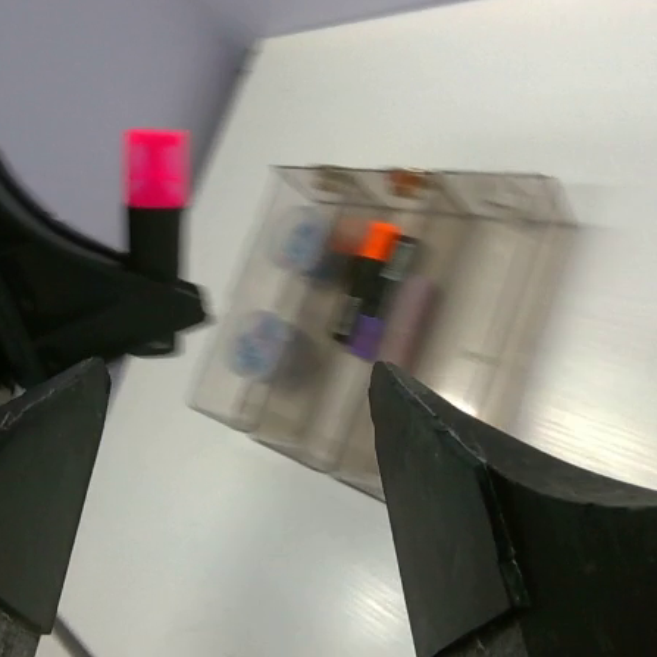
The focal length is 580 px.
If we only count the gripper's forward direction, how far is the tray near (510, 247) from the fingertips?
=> 22.2 cm.
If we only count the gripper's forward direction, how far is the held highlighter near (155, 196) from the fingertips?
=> 10.3 cm.
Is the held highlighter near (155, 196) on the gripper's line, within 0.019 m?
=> No.
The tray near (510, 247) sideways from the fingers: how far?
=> Right: 19.0 cm.
